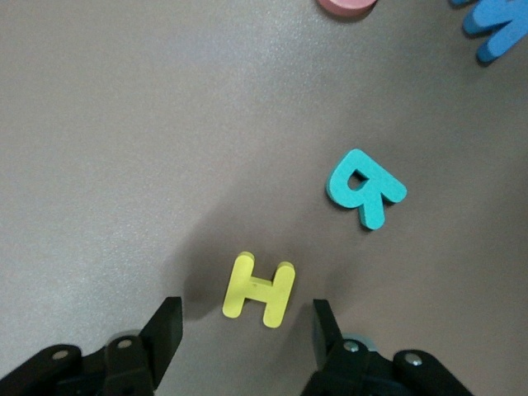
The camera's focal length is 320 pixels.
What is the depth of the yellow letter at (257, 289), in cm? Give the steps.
Physical size ≈ 2.9 cm
Endpoints: (229, 282), (288, 297)
Size in the image = √((288 - 229)² + (297 - 282)²) = 61 px
Depth = focal length × physical size / size in the image = 320 × 2.9 / 61 = 15.2 cm
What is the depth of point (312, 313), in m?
0.161
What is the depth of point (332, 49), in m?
0.147
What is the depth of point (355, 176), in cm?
15.3
